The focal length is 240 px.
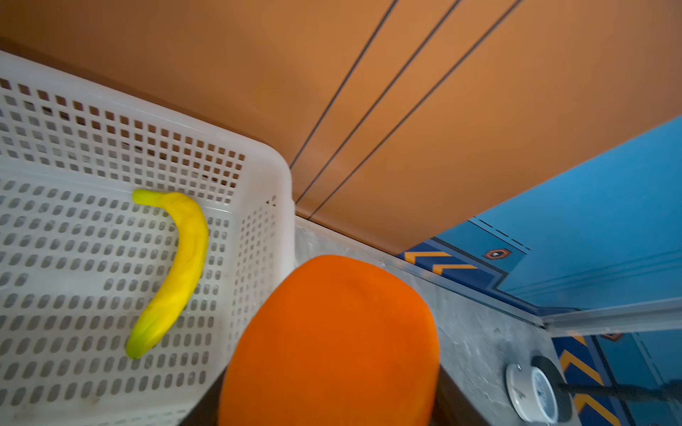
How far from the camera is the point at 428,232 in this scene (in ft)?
1.366

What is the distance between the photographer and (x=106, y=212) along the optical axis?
0.248 m

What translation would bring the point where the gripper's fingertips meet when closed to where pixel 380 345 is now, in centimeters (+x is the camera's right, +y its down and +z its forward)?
(1.4, -1.4, -2.6)

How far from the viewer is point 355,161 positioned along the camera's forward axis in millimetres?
303

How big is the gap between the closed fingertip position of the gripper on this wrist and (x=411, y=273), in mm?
421

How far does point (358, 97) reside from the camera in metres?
0.236

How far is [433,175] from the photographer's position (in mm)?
309

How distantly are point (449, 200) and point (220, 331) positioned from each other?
331 mm

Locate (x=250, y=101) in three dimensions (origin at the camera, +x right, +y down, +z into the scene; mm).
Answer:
(-86, -105, 251)

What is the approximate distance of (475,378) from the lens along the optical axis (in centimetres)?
43.7

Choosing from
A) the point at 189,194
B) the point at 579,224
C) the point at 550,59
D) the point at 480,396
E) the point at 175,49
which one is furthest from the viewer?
the point at 480,396

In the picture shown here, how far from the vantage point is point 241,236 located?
0.296 meters

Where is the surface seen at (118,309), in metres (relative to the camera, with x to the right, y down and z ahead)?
(-0.200, 0.088, 0.224)

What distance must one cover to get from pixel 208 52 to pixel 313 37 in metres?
0.098

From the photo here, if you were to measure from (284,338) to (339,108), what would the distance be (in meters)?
0.224

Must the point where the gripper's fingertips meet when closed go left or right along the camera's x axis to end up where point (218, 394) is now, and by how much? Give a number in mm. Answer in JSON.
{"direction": "left", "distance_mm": 28}

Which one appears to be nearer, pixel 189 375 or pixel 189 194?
pixel 189 375

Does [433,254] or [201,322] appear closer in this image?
[201,322]

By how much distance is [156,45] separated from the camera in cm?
21.5

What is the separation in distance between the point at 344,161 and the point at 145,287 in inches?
9.90

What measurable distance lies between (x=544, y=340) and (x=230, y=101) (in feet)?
2.839

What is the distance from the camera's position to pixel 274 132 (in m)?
0.279

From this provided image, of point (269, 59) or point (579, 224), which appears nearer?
point (269, 59)

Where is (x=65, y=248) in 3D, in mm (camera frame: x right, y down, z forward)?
(-249, 35, 222)

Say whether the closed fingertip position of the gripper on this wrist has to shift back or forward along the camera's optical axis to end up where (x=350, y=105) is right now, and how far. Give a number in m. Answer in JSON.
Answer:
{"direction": "forward", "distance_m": 0.151}

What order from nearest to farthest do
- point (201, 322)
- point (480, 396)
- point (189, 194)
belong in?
point (201, 322) < point (189, 194) < point (480, 396)

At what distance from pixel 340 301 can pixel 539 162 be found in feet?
1.060
